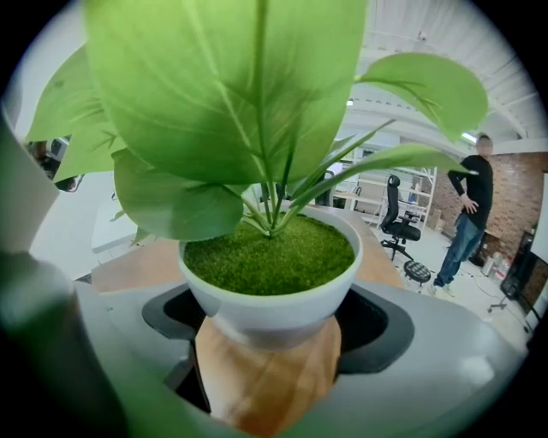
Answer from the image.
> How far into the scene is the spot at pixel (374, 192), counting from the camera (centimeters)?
about 345 centimeters
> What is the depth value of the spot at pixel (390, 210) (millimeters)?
about 1452 millimeters
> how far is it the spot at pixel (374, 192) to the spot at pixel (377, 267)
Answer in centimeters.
about 449 centimeters
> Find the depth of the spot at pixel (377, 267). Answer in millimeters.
about 234 millimeters
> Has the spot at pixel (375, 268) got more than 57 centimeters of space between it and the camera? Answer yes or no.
no
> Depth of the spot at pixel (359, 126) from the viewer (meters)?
about 2.57 meters
